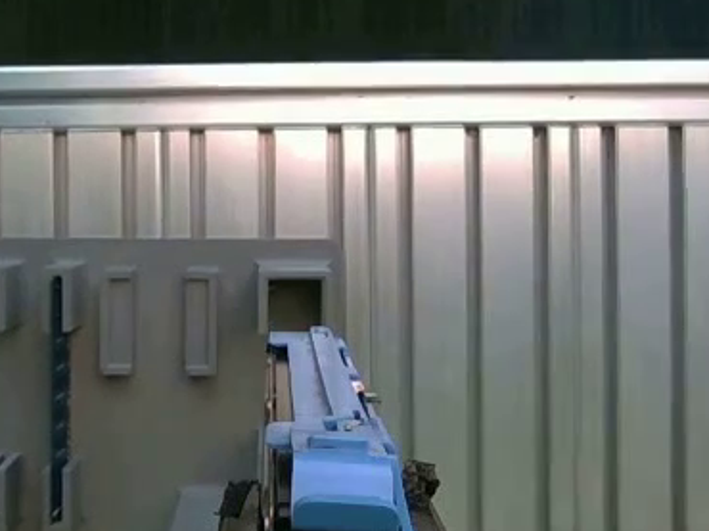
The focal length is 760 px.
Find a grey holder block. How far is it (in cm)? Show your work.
Location: (200, 284)
Endpoints: (201, 267), (201, 376)
Apparent size = 376 - 267 = 109 px
Physical size ≈ 6.0 cm
Distance from the camera = focal length × physical size / apparent size = 760 × 6.0 / 109 = 41.8 cm
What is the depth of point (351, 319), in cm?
43.6
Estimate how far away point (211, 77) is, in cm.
43.4
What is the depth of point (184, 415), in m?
0.43
